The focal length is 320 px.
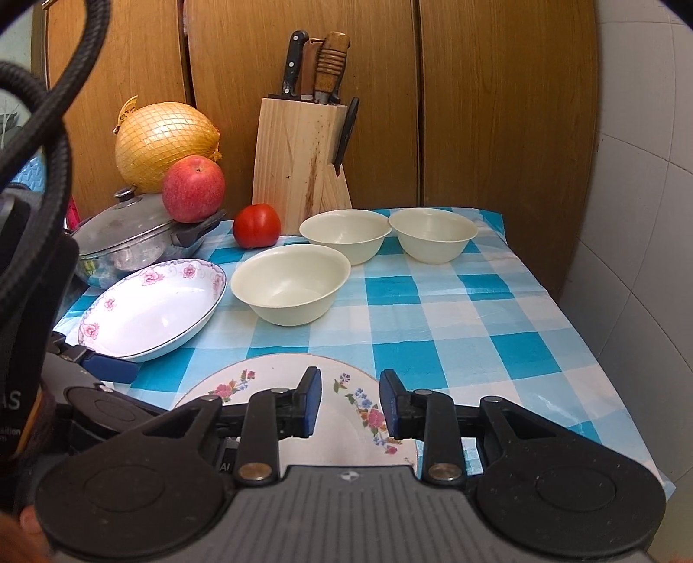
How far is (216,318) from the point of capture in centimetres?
33.2

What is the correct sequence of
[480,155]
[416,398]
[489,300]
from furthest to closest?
[480,155]
[489,300]
[416,398]

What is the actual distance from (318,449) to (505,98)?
0.581 meters

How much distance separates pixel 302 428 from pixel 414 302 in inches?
10.22

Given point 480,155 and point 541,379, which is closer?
point 541,379

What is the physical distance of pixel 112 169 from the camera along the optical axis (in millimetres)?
501

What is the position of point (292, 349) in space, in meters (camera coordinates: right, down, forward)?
(-0.051, 0.044, 0.289)

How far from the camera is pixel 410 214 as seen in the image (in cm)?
44.1

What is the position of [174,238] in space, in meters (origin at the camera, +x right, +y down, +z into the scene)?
(-0.233, -0.084, 0.381)

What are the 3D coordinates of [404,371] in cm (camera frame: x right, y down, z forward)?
(4.6, 5.8, 26.1)

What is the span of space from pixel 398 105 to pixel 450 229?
0.761 ft

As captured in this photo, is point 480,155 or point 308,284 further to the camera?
point 480,155

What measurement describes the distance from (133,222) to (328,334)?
30.4cm

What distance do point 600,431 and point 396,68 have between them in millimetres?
547

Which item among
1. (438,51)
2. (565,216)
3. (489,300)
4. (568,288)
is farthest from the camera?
(568,288)

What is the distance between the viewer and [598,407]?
20.3cm

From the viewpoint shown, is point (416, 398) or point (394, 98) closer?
point (416, 398)

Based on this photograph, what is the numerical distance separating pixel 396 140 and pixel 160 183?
0.388 metres

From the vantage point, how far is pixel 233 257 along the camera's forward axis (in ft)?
1.470

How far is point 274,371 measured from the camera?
248 millimetres

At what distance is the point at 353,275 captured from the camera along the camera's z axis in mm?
389

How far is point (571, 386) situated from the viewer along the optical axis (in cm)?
22.6

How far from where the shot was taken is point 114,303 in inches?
12.91
